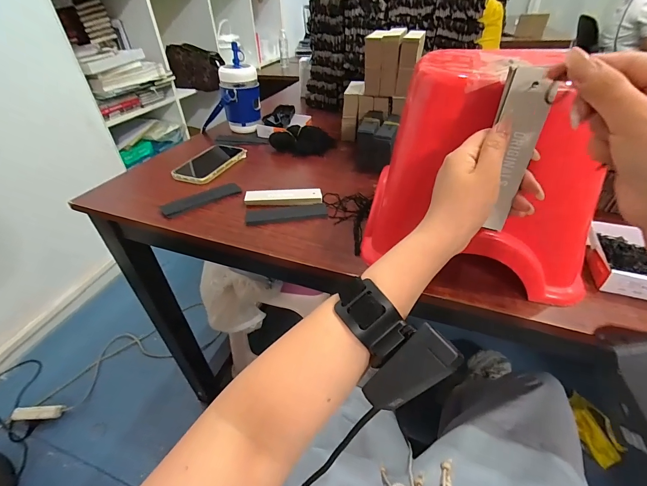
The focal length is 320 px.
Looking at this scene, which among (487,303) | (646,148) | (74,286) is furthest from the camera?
(74,286)

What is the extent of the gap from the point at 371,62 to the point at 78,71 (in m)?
1.176

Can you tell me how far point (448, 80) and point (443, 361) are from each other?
0.847 ft

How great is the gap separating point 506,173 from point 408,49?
476mm

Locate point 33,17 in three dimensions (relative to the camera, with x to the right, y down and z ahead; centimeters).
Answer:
(-88.8, -68.9, 97.4)

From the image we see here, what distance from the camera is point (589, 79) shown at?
7.32 inches

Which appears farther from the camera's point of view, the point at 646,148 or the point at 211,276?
the point at 211,276

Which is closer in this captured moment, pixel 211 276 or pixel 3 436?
pixel 211 276

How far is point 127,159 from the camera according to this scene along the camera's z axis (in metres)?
1.554

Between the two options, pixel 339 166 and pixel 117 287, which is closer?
pixel 339 166

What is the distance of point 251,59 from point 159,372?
2.268 metres

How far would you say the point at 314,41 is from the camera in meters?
0.887

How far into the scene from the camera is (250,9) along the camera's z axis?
2242 mm

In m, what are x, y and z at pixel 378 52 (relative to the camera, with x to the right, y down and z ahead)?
(0.110, -0.379, 0.632)

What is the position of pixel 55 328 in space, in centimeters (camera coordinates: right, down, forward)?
(-103.3, 33.1, 122.7)

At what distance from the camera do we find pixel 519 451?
398 millimetres

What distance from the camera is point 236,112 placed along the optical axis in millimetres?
772

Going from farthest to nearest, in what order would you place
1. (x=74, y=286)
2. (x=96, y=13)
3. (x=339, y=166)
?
1. (x=96, y=13)
2. (x=74, y=286)
3. (x=339, y=166)

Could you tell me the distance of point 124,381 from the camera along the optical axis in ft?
3.568

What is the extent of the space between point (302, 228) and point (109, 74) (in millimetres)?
1388

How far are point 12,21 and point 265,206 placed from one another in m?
1.015

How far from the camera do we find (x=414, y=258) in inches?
9.42

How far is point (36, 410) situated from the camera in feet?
2.991
